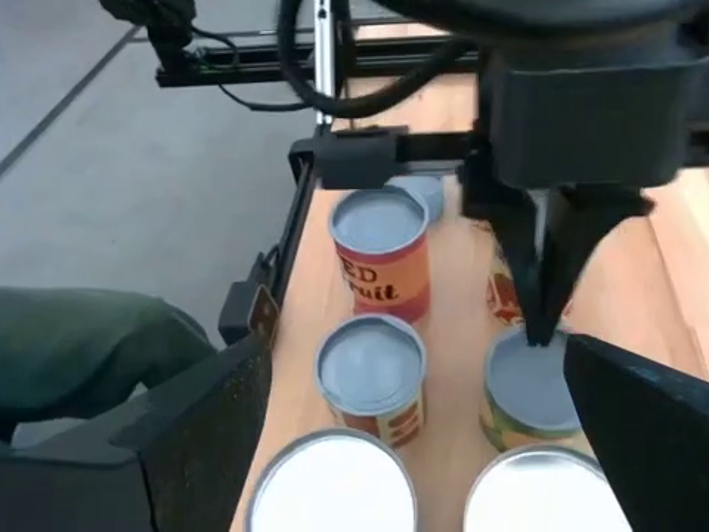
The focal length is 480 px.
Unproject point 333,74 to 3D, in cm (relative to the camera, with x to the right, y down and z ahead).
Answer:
(-2.7, -24.3, 61.7)

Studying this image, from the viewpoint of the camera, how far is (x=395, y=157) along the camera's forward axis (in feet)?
0.62

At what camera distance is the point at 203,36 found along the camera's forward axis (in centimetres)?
69.5

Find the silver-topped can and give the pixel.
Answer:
[532, 390]

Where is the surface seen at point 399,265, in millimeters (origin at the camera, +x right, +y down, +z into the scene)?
(28, 0, 295)

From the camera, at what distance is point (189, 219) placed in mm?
1773

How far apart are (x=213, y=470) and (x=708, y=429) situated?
7.5cm

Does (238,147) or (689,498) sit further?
(238,147)

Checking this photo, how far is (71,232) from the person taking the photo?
1808mm

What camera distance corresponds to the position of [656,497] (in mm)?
78

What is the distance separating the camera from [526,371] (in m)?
0.26

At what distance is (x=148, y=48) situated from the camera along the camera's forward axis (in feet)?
9.15

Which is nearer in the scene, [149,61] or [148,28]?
[148,28]

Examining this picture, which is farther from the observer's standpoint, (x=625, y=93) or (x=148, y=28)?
(x=148, y=28)

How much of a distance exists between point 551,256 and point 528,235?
1.8 centimetres

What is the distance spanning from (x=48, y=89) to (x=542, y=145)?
3.10 meters

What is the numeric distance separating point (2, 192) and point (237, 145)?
0.97 metres

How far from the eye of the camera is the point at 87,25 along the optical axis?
3.10 meters
